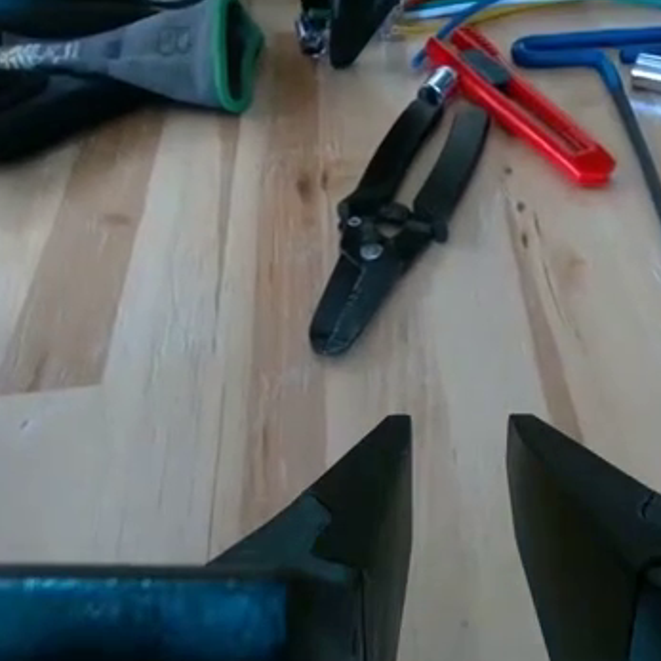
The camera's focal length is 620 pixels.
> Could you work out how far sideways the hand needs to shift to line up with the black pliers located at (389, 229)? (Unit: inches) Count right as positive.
-0.8
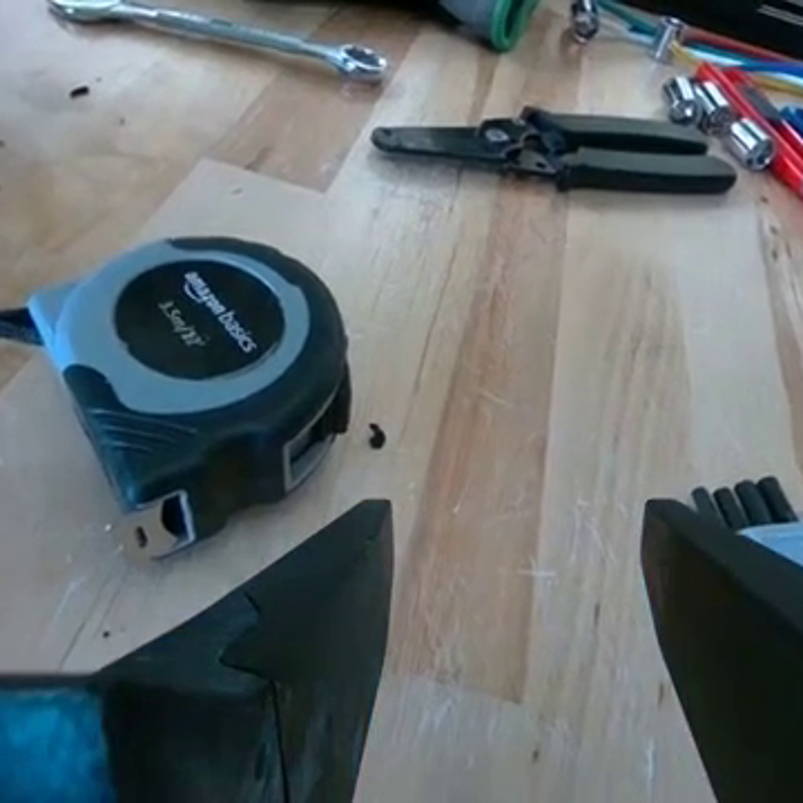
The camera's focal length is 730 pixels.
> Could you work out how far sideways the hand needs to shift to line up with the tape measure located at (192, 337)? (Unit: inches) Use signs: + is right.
-2.6
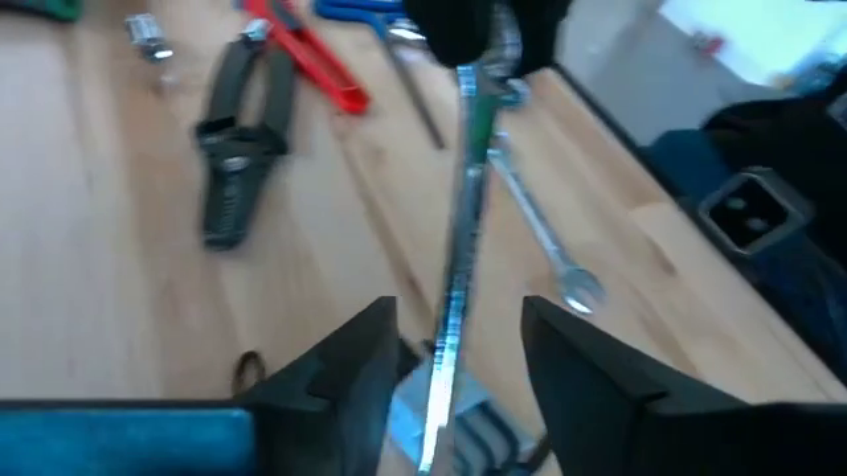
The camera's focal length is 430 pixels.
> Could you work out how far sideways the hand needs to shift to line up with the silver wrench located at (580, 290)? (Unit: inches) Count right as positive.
3.1
